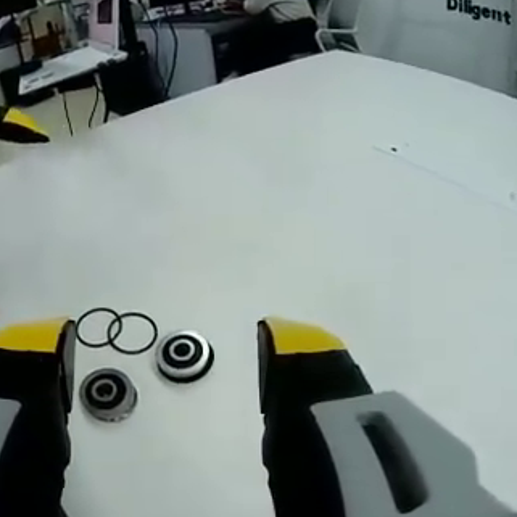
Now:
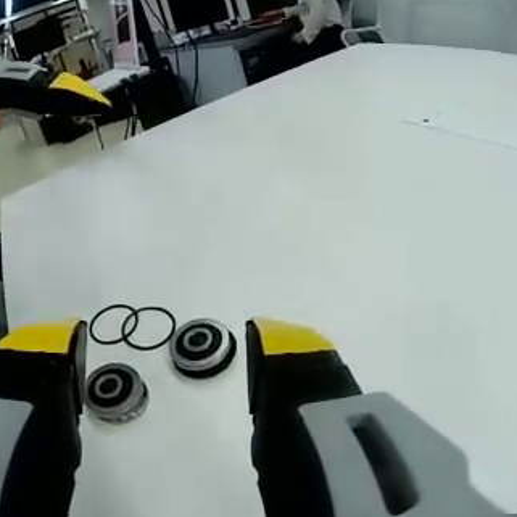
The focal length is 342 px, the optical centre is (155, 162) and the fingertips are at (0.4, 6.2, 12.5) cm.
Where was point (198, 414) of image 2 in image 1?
[185, 418]
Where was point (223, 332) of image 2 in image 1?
[203, 343]
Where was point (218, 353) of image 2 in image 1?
[200, 362]
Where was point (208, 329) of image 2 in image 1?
[190, 340]
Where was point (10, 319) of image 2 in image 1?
out of view
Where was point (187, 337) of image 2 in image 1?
[172, 347]
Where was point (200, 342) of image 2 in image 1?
[184, 352]
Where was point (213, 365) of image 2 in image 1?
[195, 373]
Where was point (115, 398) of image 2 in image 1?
[110, 402]
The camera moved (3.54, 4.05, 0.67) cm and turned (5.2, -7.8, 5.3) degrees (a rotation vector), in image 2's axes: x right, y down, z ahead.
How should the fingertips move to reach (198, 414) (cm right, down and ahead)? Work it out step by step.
Match in image 1: (185, 418)
Lens distortion: too large to triangulate
Estimated depth ~ 16.6 cm
Right of the camera ~ 2.6 cm
Down from the camera ~ 15.4 cm
Offset = (right, down, depth) - fingertips = (2.6, 15.4, 16.6) - (0.4, 6.2, 12.5) = (2.2, 9.2, 4.1) cm
Would closing now pinch that exact spot? no
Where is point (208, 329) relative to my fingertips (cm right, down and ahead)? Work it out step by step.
Match in image 1: (190, 340)
Lens distortion: noticeable, but triangulation still works here
Corrected for the turn = (190, 340) rotated by (-5.2, 7.8, -5.3) degrees = (261, 381)
Parallax in x = 261 - 208 = 53 px
Pixels from centre = 261 - 155 = 106 px
Depth = (focal length * move right - pixels from centre * move ahead) / parallax = (342 * 3.54 - 106 * 0.67) / 53 = (1210.68 - 71.02) / 53 = 1139.66 / 53 = 21.5 cm
Right of the camera ~ 3.7 cm
Down from the camera ~ 11.6 cm
Offset = (right, down, depth) - fingertips = (3.7, 11.6, 21.5) - (0.4, 6.2, 12.5) = (3.3, 5.4, 9.0) cm
Would closing now pinch that exact spot? no
